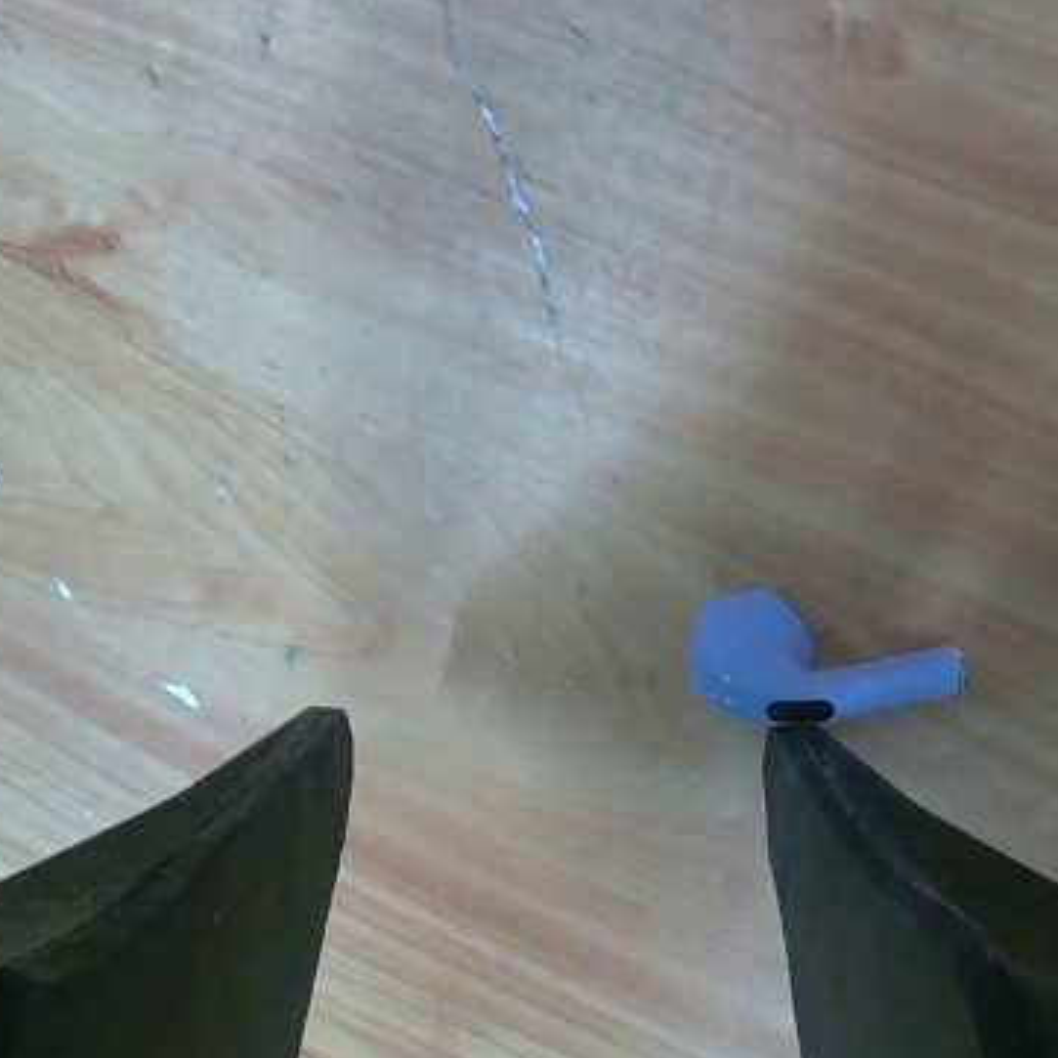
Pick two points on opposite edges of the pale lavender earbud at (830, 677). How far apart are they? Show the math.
Real span ≈ 2.9 cm
Edges: (695, 636), (911, 703)
Span in the image = √((911 - 695)² + (703 - 636)²) = 226 px
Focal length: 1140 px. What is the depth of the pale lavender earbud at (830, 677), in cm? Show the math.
Distance from the camera = focal length × real span / span in the image = 1140 × 2.9 / 226 = 14.6 cm
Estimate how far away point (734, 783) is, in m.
0.159
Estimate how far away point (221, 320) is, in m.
0.156
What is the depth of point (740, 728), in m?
0.155
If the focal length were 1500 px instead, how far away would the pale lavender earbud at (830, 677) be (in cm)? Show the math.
Distance from the camera = focal length × real span / span in the image = 1500 × 2.9 / 226 = 19.2 cm
